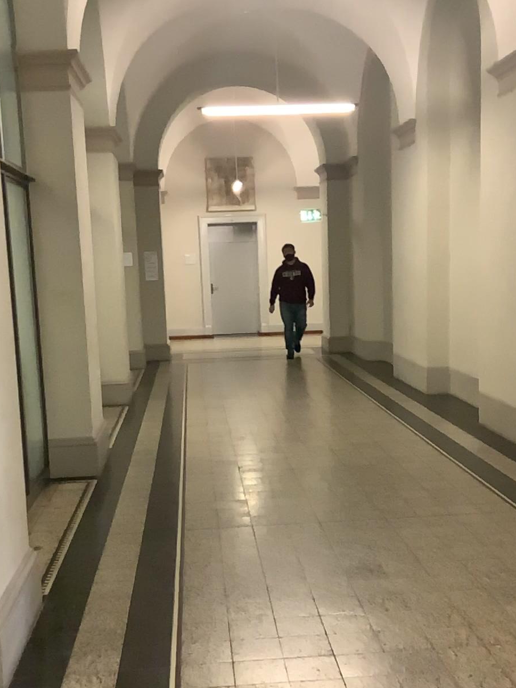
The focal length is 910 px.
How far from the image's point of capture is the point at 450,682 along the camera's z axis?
3.22 metres

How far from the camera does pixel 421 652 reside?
11.4ft

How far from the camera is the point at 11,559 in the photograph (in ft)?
12.1

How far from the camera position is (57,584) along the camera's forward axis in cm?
436

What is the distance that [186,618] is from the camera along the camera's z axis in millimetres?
3902

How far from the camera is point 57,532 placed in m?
4.61

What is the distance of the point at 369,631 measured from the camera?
12.2 feet
